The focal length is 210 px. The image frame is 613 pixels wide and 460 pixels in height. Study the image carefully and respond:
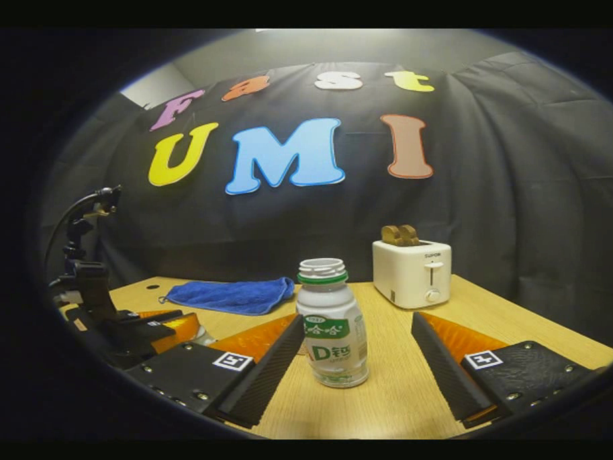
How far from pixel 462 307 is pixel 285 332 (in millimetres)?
373

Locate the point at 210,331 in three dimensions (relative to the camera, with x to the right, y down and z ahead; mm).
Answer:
(-201, 210, 310)

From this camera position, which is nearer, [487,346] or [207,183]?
[487,346]

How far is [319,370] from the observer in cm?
15.4

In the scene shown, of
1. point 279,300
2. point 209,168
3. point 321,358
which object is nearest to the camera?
point 321,358

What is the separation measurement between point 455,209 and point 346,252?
14.63 inches

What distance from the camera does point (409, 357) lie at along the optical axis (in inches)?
7.26

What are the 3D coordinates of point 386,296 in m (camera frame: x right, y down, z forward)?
(0.171, 0.164, 0.398)

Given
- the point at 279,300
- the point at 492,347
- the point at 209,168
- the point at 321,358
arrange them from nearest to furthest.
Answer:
the point at 492,347 → the point at 321,358 → the point at 279,300 → the point at 209,168

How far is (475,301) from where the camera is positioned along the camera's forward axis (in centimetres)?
28.7

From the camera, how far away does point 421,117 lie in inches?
19.02

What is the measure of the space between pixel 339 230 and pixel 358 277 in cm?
16.2

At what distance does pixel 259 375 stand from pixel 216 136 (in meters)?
0.778

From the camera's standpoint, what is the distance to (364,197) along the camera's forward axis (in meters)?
0.537

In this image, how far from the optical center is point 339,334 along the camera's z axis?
14.2 cm

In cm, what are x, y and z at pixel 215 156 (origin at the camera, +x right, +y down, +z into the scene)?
(-32.8, -29.5, 59.7)

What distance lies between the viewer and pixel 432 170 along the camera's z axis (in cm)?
49.4

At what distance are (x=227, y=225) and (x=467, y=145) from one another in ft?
2.812

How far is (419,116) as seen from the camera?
48.5 centimetres

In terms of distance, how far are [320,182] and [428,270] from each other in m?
0.378

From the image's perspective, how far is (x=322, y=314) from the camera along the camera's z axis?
0.471 ft

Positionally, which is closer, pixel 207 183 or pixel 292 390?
pixel 292 390

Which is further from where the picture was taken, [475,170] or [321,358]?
[475,170]
